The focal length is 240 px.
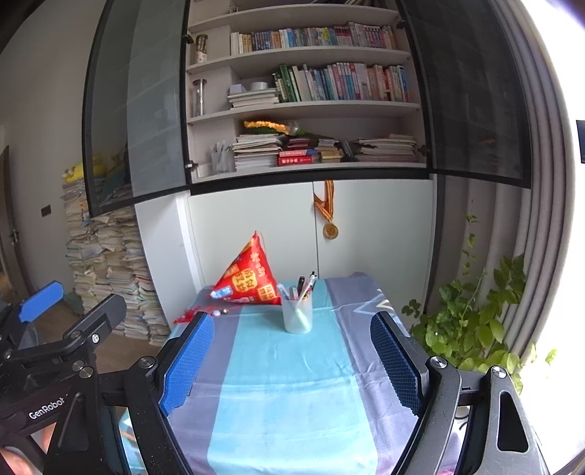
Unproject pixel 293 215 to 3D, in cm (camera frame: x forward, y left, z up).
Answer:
(92.7, -0.5, 8.7)

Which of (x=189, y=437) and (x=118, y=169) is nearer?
(x=189, y=437)

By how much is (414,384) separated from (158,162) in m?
0.90

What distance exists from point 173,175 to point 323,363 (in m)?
0.82

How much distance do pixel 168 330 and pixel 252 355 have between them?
97.1 centimetres

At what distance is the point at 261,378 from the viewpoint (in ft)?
1.28

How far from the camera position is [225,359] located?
44.1 centimetres

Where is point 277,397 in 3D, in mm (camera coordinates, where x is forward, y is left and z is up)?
(343, 27, -279)

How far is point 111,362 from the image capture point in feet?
3.21

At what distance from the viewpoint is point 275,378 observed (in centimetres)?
38.9

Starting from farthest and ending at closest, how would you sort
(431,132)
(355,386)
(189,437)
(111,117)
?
(431,132), (111,117), (355,386), (189,437)

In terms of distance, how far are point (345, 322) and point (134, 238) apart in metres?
1.06

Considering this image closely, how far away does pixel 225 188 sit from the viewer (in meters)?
0.92

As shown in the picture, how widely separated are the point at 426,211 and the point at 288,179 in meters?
0.60

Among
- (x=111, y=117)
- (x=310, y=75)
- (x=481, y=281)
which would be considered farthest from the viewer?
(x=310, y=75)

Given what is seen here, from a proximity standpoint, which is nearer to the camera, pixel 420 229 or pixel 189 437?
pixel 189 437

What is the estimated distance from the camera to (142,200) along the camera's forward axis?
0.62 m

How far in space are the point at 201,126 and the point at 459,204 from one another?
1149 mm

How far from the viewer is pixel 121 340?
1179 millimetres

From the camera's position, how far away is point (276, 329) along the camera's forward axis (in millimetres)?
541

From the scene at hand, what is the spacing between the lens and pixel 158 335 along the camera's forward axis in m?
1.16

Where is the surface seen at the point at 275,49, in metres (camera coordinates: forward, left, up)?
(0.762, 0.070, 0.803)

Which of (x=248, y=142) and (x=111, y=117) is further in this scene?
(x=248, y=142)
